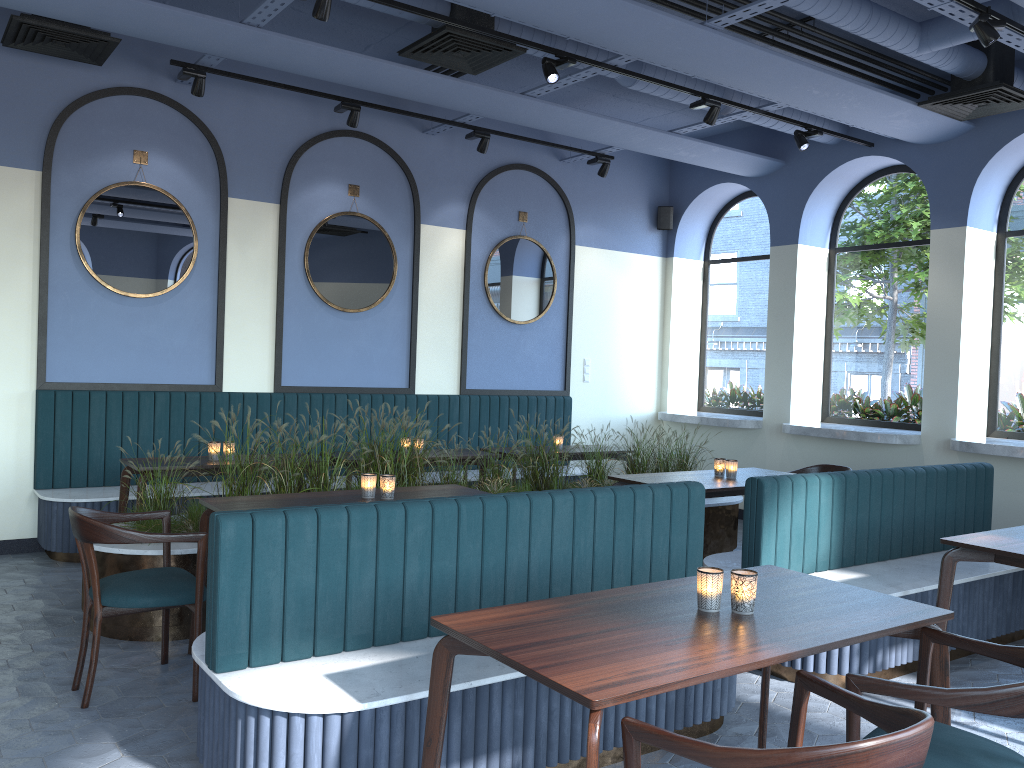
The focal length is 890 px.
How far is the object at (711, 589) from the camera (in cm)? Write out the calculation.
Opposite edges: (709, 567), (709, 612)
True size ≈ 13.5 cm
Apparent size = 612 − 567 = 45 px
Depth = focal length × true size ÷ apparent size = 890 × 13.5 ÷ 45 = 267.0 cm
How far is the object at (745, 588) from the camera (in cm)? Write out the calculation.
Opposite edges: (744, 569), (741, 614)
True size ≈ 13.4 cm
Apparent size = √((744 − 741)² + (614 − 569)²) = 45 px
Depth = focal length × true size ÷ apparent size = 890 × 13.4 ÷ 45 = 265.0 cm
